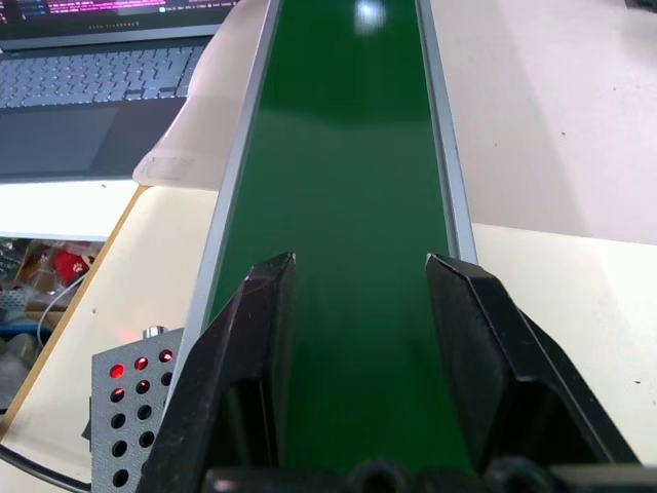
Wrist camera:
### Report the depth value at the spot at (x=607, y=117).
26.2 cm

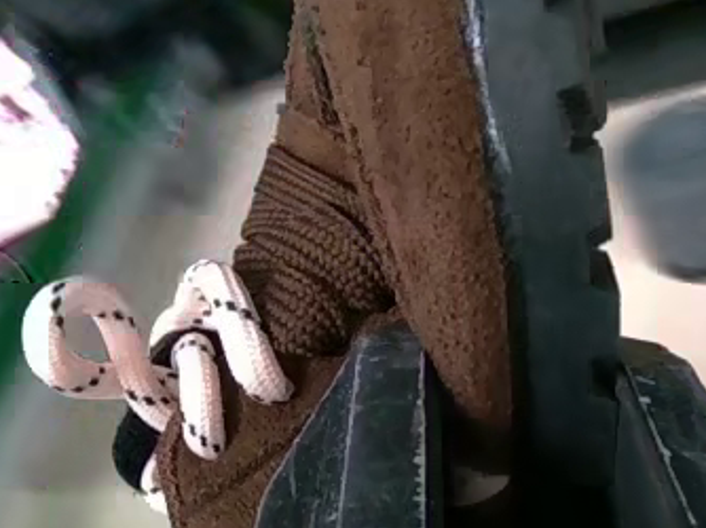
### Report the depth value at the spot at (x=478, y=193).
7.8 cm

